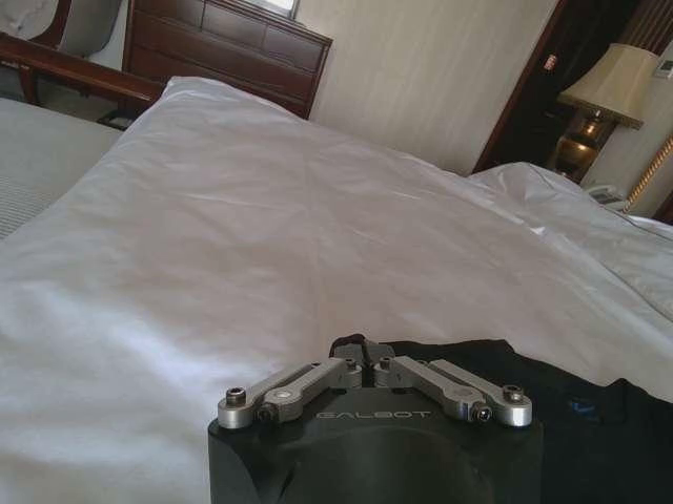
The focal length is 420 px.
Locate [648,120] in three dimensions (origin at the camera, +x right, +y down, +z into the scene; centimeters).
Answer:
(160.1, -71.9, 213.0)

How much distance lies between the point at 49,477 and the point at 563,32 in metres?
3.753

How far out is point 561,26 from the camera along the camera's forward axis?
2.993 m

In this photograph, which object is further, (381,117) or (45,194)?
(381,117)

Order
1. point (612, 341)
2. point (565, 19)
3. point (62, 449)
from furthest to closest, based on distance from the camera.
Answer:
point (565, 19) → point (612, 341) → point (62, 449)

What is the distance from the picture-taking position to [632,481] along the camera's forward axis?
376 millimetres

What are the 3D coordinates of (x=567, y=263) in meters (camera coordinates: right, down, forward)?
(0.492, 0.009, 0.889)

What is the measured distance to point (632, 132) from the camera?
2200mm

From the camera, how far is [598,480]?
358 millimetres

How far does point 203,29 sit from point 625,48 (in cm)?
222.8

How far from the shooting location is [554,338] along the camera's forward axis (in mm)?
553

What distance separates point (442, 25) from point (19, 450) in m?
3.447

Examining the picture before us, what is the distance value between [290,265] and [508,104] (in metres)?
3.405

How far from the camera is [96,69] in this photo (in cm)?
114.4

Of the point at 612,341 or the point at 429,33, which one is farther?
the point at 429,33

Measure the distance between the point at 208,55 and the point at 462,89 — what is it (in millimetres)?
1916

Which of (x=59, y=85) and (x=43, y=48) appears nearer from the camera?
(x=43, y=48)

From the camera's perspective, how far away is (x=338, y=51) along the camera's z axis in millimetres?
2991

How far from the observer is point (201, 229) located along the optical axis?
48.2cm

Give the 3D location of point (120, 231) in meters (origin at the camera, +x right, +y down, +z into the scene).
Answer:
(-0.221, -0.028, 0.418)

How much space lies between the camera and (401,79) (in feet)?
10.322

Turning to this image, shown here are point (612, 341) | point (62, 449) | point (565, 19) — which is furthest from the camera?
point (565, 19)

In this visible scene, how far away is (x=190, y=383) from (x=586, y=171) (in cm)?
263.8
